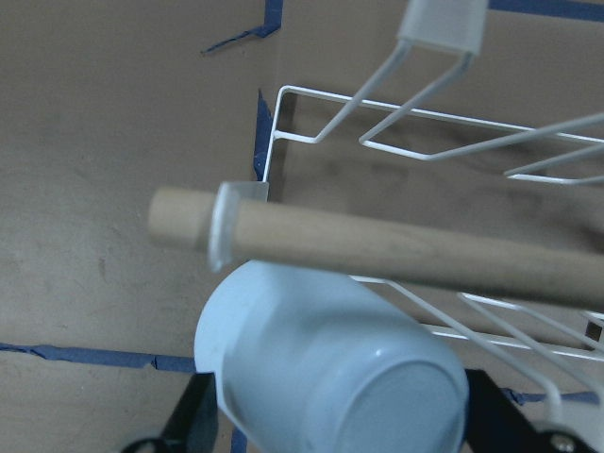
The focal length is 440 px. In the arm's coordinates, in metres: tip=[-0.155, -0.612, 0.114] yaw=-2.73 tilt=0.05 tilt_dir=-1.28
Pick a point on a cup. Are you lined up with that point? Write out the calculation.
Cup: at (329, 367)
Going straight down, the gripper lands at: (322, 312)
Gap right in the image ≈ -0.005 m
Gap up in the image ≈ 0.026 m (measured in the arm's xy plane; from this camera angle, the point appears below the landing spot)
Image right, in the arm's axes = (cos(yaw), sin(yaw)) = (cos(-2.73), sin(-2.73)) = (-0.916, -0.400)
Image up, in the arm's axes = (-sin(yaw), cos(yaw)) = (0.400, -0.916)
Move = gap right · image right + gap up · image up = -0.005 · (-0.916, -0.400) + 0.026 · (0.400, -0.916) = (0.015, -0.022) m
New position = tip + move = (-0.155, -0.612) + (0.015, -0.022) = (-0.140, -0.634) m
Length of the move = √(0.015² + (-0.022)²) = 0.027 m
Lined up (within 0.02 m)? 0.027 ≥ 0.02, so no
